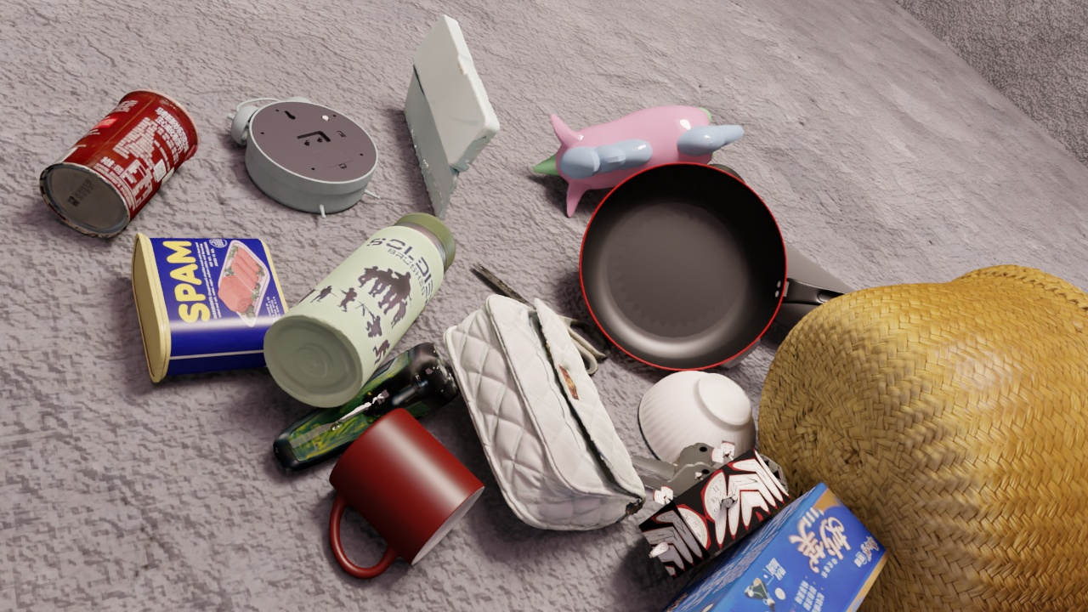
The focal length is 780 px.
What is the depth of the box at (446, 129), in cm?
82.7
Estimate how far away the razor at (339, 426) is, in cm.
58.9
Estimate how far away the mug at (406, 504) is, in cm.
54.6
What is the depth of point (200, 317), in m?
0.567
